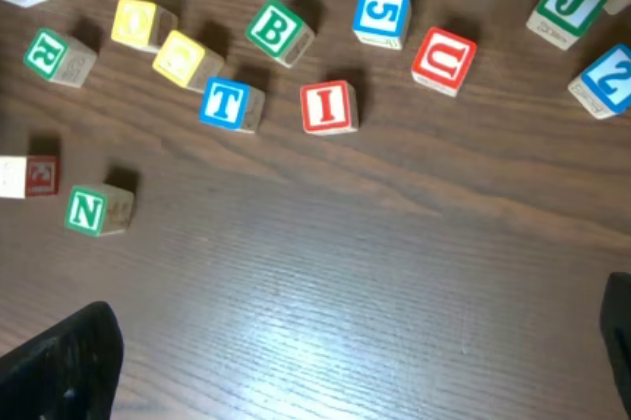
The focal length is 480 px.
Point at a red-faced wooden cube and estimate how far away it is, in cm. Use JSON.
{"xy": [24, 173], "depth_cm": 34.1}
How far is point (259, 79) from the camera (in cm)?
33.6
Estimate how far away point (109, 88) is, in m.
0.360
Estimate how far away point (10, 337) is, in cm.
37.2
